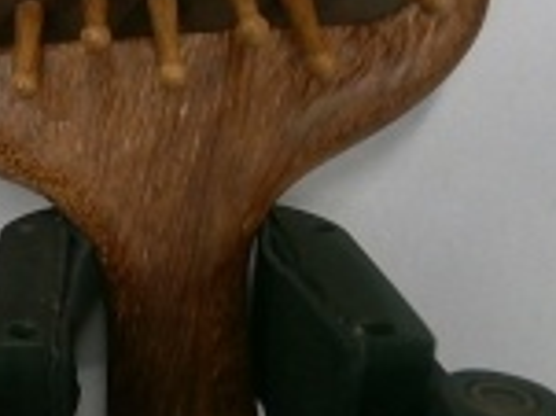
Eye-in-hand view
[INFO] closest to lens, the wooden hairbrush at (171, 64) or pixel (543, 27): the wooden hairbrush at (171, 64)
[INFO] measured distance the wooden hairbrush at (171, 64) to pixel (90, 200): 1.7cm
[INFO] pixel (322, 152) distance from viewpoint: 9.2cm
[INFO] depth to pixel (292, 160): 9.1cm
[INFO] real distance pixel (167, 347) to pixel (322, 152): 2.8cm
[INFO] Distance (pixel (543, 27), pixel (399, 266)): 3.9cm
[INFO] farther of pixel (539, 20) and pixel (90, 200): pixel (539, 20)
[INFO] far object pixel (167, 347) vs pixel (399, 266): pixel (399, 266)
